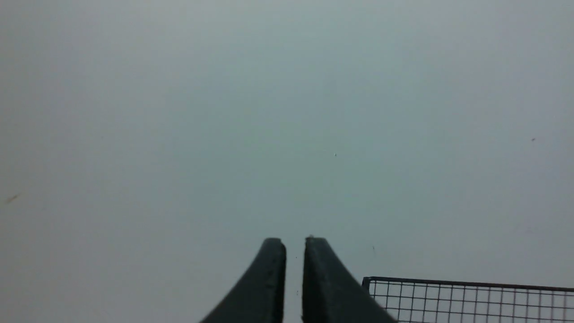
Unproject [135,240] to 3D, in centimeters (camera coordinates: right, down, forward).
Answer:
(-20.1, 9.7, 53.2)

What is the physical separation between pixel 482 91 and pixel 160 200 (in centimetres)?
43.8

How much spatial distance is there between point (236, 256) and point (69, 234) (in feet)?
0.712

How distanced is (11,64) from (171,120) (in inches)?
8.09

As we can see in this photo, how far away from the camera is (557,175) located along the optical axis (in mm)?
542

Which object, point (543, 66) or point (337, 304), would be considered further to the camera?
point (543, 66)

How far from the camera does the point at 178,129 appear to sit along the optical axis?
515mm

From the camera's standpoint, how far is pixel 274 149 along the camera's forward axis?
1.713 feet

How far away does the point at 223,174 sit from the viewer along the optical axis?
52.4cm

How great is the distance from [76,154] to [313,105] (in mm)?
306

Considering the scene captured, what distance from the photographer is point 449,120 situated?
1.727 ft

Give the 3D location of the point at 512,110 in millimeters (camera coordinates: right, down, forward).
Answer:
(290, -73, 529)

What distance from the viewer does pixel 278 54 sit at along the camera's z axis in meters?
0.510

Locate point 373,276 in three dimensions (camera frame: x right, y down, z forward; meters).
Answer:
(0.114, 0.150, 0.551)

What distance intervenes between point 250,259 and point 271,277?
46.5 centimetres

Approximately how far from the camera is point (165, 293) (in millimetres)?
544

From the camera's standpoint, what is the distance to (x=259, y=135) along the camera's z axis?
519 mm

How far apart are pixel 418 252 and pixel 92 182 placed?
17.22 inches

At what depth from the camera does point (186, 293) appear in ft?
1.789

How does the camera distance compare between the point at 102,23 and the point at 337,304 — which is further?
the point at 102,23
